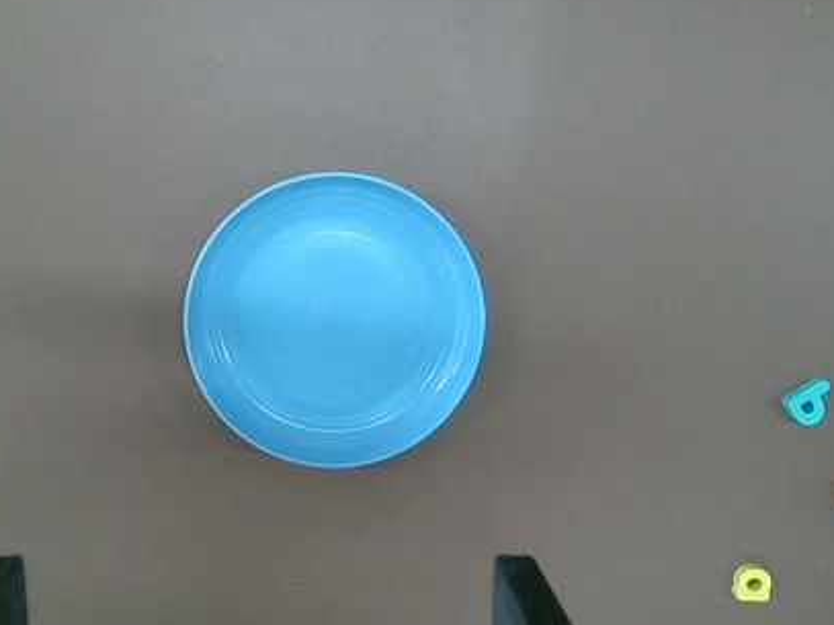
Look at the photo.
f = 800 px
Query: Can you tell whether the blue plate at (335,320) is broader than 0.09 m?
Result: yes
